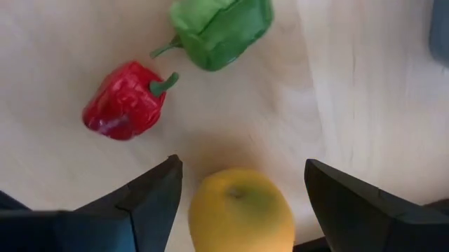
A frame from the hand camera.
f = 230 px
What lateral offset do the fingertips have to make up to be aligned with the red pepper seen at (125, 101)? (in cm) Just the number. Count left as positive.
4.6
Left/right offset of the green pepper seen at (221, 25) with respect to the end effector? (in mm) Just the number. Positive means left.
12
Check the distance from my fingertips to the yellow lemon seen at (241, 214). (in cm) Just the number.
2.3
